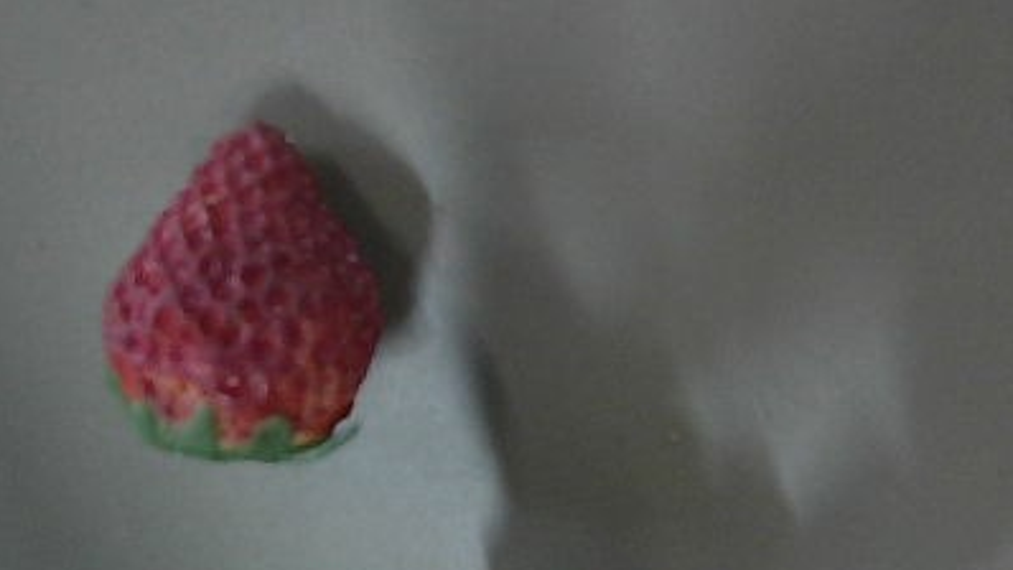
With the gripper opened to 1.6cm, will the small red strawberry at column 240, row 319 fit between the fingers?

no

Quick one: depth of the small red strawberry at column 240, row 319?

Depth: 5.0in.

